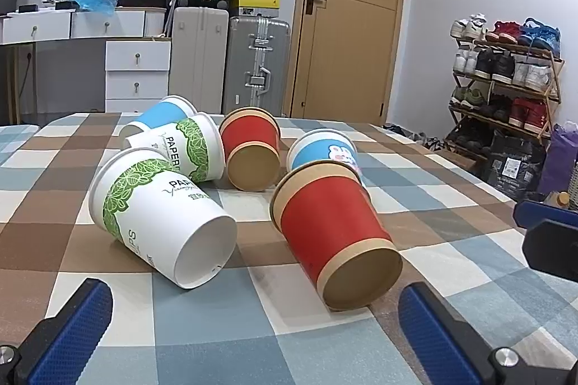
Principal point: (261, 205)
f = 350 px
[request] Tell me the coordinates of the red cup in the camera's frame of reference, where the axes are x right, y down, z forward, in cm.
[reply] [4.8, 3.0, 20.8]
